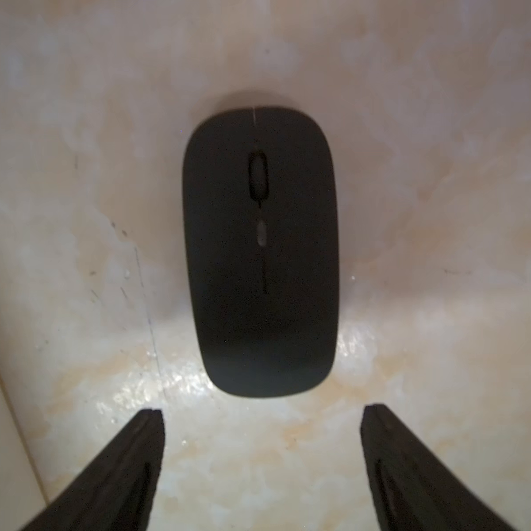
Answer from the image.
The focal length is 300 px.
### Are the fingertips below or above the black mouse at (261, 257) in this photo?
The fingertips appear below the black mouse at (261, 257) in the photo.

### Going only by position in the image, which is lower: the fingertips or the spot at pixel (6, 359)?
The fingertips are lower in the image.

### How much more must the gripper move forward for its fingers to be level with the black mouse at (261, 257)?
Depth-wise, along the approach, the black mouse at (261, 257) lies in front of the fingers by 3.7 cm.

